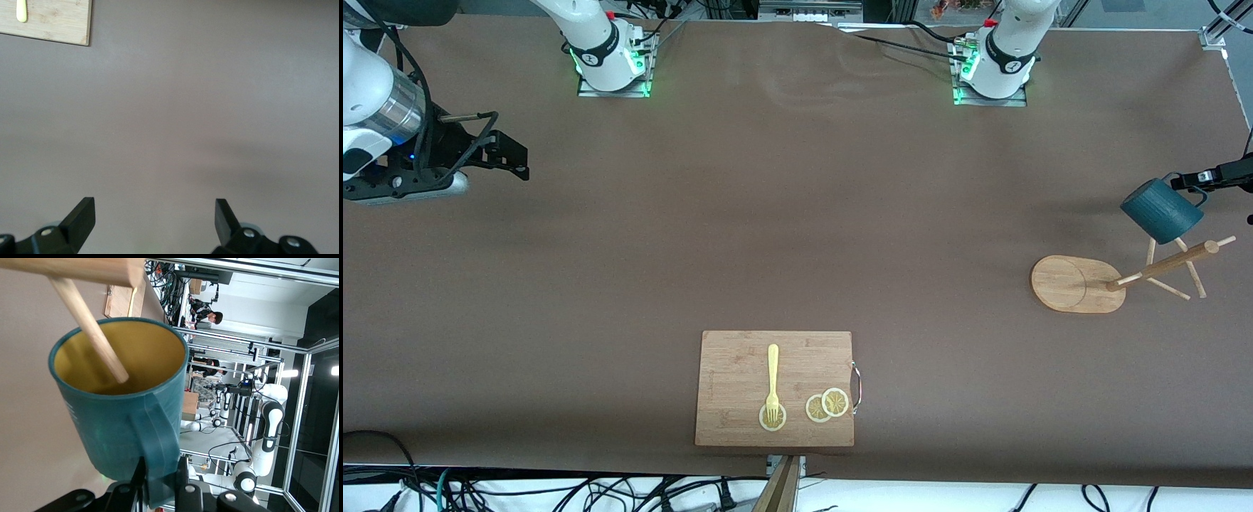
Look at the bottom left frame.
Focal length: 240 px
am i right that the surface at (146, 497) is further from camera than the surface at (47, 389)
Yes or no?
=> no
Measure how far the surface at (146, 497) and the peg near (88, 330) are from each other. In centimeters, please.
=> 10.3
Work out how far the surface at (91, 341) is from the camera's viewpoint. In centimeters, please.
=> 14.3
Determine the distance from the surface at (89, 396) to the surface at (169, 287). In centimeters, please.
=> 152.2
Which is closer: the surface at (59, 471), the peg near (88, 330)?
=> peg near (88, 330)
Depth to the surface at (263, 438), please. In centimeters, please.
=> 116.8
